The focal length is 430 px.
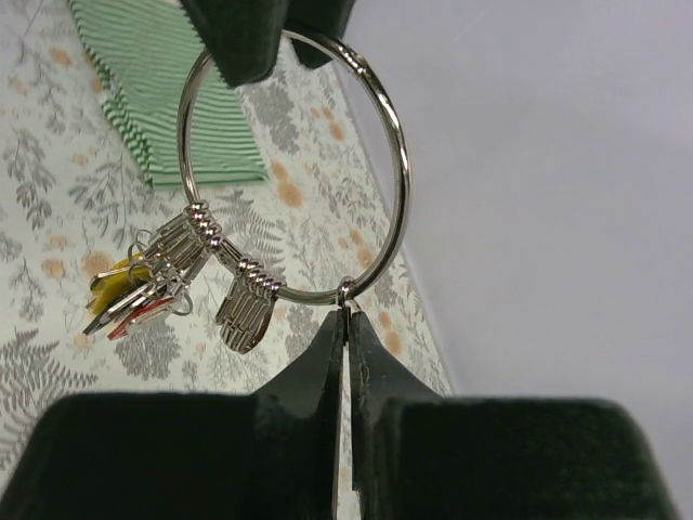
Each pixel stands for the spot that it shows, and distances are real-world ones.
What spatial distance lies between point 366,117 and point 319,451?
878 millimetres

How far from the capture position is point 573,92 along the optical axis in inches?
24.49

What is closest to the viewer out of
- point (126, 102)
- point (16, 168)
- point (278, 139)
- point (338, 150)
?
point (16, 168)

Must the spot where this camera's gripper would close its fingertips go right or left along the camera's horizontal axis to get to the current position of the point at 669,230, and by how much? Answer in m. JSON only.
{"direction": "right", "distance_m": 0.430}

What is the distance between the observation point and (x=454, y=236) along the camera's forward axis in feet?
2.522

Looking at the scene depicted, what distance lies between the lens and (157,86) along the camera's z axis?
1.720ft

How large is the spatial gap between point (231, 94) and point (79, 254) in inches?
12.95

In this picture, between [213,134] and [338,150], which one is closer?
[213,134]

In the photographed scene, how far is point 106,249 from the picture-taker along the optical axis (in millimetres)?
426

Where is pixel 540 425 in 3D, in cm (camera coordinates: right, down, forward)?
(1.5, 1.3, 3.3)

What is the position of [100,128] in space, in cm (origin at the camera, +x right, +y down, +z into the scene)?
(-27.9, -15.2, 46.8)

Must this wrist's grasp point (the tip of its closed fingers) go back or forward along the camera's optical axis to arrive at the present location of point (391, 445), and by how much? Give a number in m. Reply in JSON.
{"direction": "back", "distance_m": 0.112}

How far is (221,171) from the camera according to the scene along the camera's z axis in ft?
1.799

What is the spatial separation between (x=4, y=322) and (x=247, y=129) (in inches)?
15.25

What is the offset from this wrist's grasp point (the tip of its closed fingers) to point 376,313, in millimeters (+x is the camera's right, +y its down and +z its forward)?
(43, 61, 543)

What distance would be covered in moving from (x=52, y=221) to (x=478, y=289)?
0.624 m

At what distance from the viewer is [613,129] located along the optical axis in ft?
1.948

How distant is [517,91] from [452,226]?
24.4 centimetres

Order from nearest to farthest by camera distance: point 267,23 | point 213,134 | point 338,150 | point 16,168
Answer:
point 267,23
point 16,168
point 213,134
point 338,150

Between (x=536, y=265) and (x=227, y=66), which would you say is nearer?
(x=227, y=66)

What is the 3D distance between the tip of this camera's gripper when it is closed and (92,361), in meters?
0.337

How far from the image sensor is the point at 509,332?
718mm

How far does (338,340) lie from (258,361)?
417mm

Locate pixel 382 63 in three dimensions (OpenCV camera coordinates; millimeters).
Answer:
(64, -400, 837)

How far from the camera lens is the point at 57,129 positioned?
1.425 feet

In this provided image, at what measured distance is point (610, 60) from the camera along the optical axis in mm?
589

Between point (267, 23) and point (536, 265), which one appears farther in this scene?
point (536, 265)
